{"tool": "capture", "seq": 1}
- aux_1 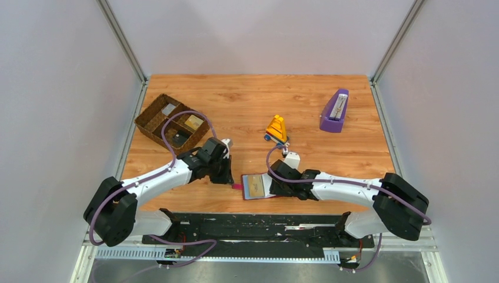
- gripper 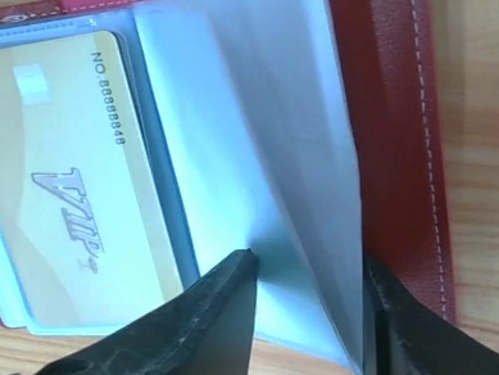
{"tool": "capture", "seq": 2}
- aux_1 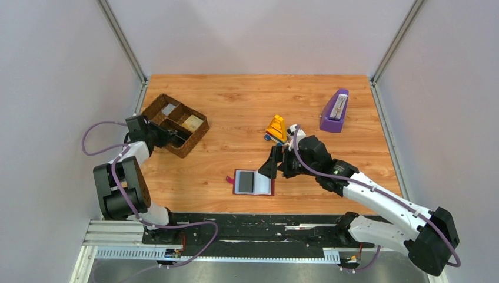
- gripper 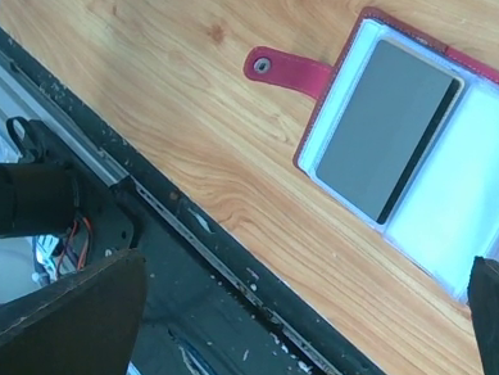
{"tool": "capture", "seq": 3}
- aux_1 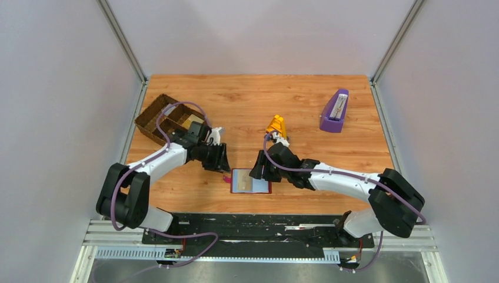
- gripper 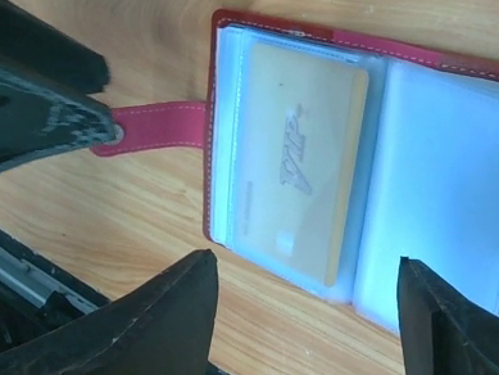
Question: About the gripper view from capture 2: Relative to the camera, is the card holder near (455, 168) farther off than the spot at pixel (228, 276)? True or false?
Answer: false

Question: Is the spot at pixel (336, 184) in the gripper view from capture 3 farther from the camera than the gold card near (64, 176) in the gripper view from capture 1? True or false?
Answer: true

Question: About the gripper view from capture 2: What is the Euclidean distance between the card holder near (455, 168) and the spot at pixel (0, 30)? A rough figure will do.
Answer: around 563 mm

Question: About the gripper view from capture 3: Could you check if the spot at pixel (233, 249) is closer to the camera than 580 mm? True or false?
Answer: true

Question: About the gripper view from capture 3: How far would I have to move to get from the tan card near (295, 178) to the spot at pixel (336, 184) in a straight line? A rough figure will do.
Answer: around 19 mm

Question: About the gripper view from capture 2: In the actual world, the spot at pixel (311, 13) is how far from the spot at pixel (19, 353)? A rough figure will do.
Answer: around 284 mm

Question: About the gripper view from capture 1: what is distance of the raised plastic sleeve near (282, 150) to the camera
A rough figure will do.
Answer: around 130 mm

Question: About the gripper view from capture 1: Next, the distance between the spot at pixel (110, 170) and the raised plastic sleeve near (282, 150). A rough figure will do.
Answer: around 54 mm

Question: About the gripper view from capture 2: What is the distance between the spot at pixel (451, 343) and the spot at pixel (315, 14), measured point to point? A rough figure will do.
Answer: around 205 mm

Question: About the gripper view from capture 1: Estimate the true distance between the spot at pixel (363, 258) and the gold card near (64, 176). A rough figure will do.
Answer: around 88 mm

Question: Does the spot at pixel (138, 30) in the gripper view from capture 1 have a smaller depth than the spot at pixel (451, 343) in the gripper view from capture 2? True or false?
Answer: true

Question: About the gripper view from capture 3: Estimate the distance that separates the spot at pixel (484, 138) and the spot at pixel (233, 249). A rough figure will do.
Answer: around 128 mm

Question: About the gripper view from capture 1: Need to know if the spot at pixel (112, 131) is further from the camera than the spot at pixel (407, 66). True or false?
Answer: true

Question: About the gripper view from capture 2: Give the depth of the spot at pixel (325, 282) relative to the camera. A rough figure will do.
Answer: around 329 mm

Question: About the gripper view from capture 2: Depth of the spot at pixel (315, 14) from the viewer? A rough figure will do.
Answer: around 332 mm

